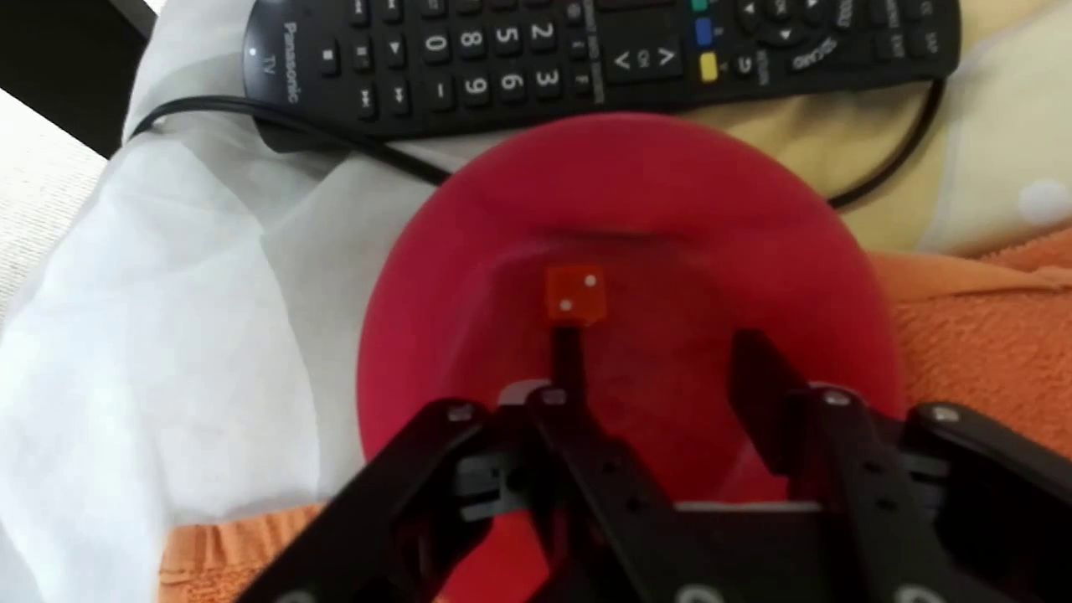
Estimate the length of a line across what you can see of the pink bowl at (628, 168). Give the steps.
Actual span ≈ 12.5 cm
Edge pixels: (384, 268), (894, 339)
Apparent span = √((894 - 384)² + (339 - 268)²) = 515 px
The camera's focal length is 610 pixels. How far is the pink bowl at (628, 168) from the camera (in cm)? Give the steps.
Distance = focal length · actual span / apparent span = 610 · 12.5 / 515 = 14.8 cm
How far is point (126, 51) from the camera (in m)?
0.429
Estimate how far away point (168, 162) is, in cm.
19.3
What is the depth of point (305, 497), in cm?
16.7
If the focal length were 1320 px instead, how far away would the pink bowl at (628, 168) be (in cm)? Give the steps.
Distance = focal length · actual span / apparent span = 1320 · 12.5 / 515 = 32.0 cm
